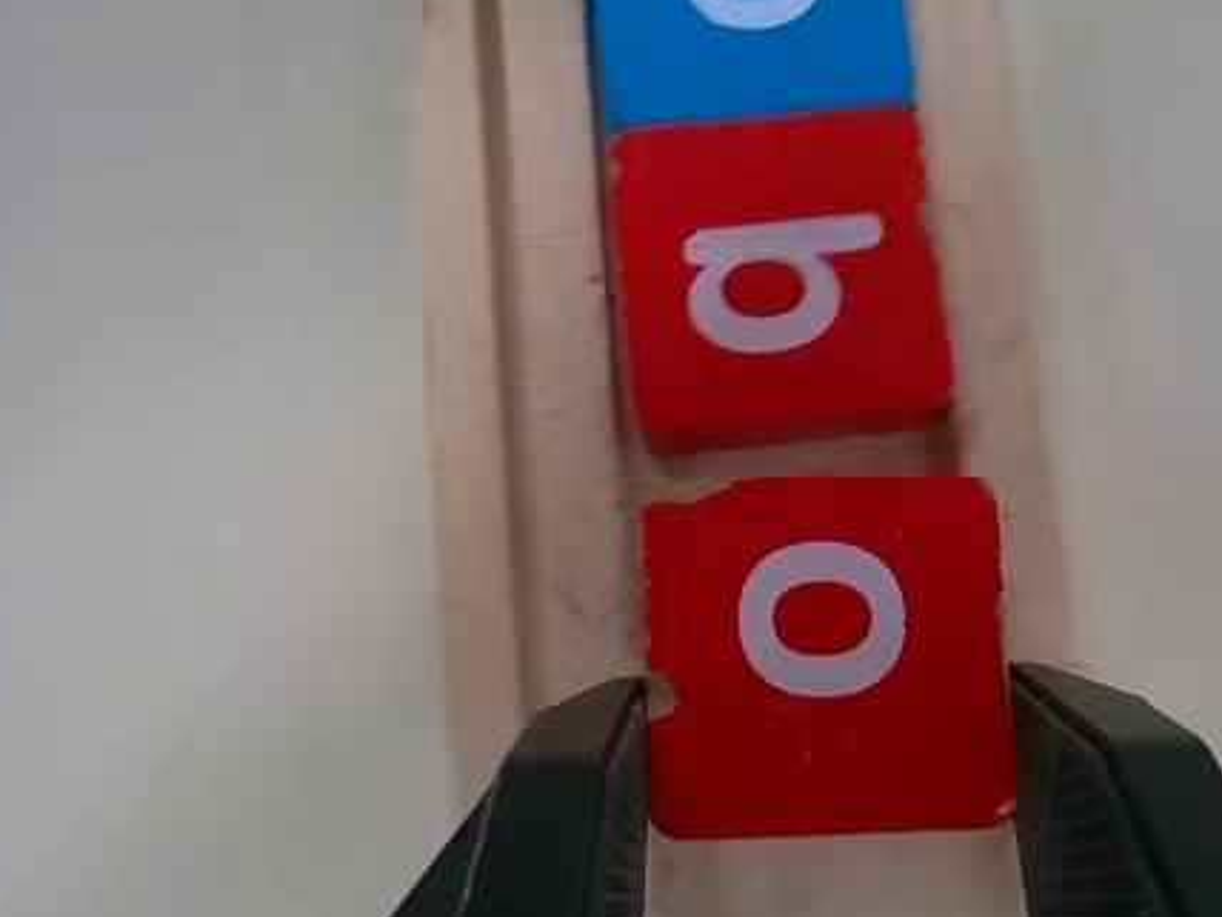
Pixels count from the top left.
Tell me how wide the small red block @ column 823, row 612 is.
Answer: About 3.0 cm, judging by the image.
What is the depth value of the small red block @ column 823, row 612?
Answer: Roughly 9.7 cm from the viewpoint.
